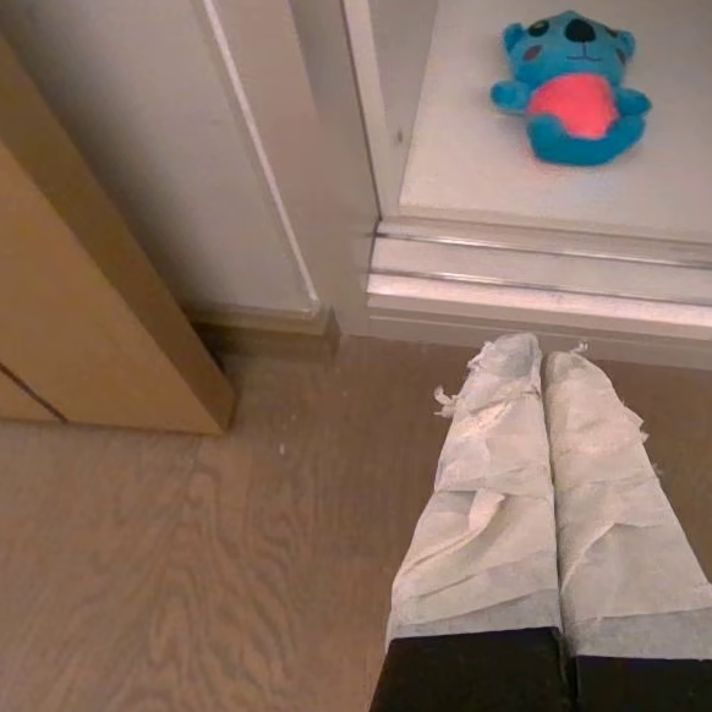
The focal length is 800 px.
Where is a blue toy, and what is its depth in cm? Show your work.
Position in the image: (569, 54)
Edges: (551, 17), (585, 165)
Span in the image = sqrt((585 - 551)^2 + (165 - 17)^2) = 152 px
Real span ≈ 15.0 cm
Distance from the camera = focal length * real span / span in the image = 800 * 15.0 / 152 = 78.9 cm
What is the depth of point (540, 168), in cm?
81.1
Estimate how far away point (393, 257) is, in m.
0.78
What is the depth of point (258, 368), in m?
0.82
